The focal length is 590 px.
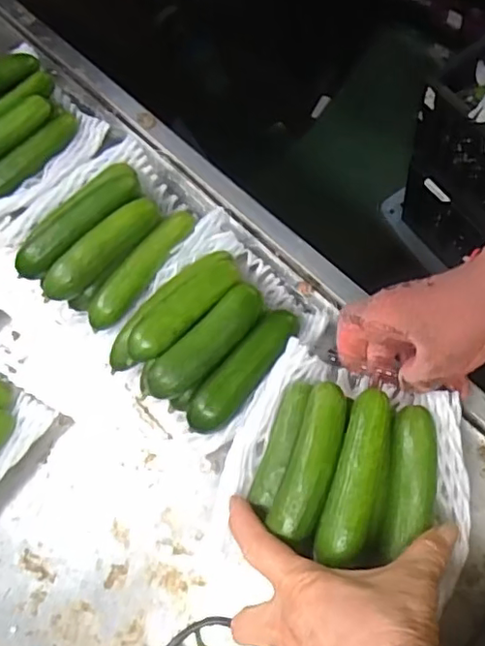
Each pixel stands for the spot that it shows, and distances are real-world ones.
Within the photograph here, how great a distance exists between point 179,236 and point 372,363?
196 millimetres

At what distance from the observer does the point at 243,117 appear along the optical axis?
1.608 metres

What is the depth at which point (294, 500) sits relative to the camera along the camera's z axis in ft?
1.191

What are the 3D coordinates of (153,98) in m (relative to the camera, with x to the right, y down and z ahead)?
(-0.230, -0.599, 1.579)

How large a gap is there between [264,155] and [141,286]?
124.8 cm

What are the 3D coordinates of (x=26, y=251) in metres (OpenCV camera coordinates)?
(-0.170, -0.059, 0.502)

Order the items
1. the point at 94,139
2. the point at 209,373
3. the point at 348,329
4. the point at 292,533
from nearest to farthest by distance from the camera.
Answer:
the point at 292,533 < the point at 348,329 < the point at 209,373 < the point at 94,139

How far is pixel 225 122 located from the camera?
5.303ft

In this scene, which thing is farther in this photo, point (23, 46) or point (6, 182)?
point (23, 46)

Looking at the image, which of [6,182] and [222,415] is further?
[6,182]

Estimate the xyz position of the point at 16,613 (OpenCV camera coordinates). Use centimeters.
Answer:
(-16.0, 21.1, 47.2)

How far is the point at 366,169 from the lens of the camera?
64.39 inches

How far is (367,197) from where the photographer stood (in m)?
1.654

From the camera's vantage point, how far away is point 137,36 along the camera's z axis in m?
1.495

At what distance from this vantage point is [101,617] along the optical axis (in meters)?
0.462

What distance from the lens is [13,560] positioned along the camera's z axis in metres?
0.489

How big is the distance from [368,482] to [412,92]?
3.562 ft

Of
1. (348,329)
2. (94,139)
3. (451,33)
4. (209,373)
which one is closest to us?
(348,329)

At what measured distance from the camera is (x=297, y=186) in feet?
5.482

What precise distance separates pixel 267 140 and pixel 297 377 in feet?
4.406

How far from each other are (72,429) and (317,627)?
283 millimetres

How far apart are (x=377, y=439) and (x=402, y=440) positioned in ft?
0.074

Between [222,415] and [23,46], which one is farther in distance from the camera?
[23,46]
